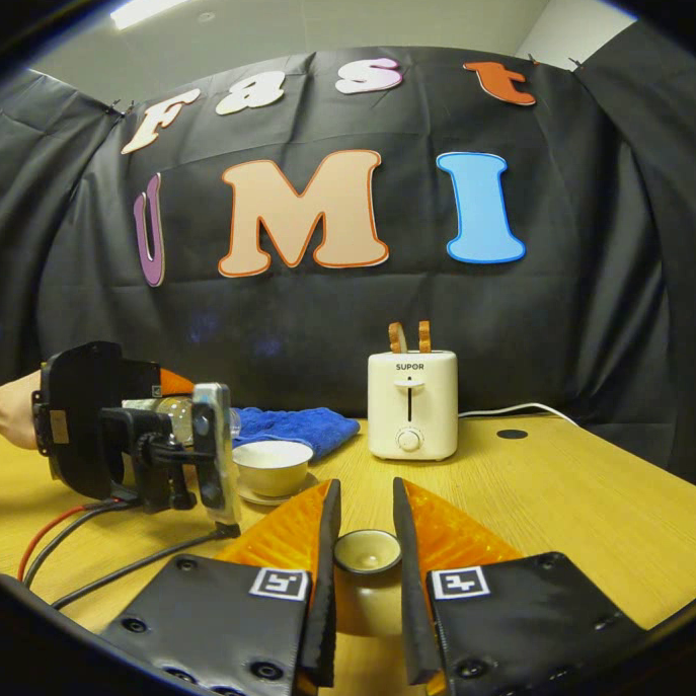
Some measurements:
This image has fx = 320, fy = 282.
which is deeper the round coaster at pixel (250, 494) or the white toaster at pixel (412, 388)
white toaster
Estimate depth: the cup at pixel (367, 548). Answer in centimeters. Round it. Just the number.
10
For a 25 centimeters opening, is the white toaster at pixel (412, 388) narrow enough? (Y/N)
Y
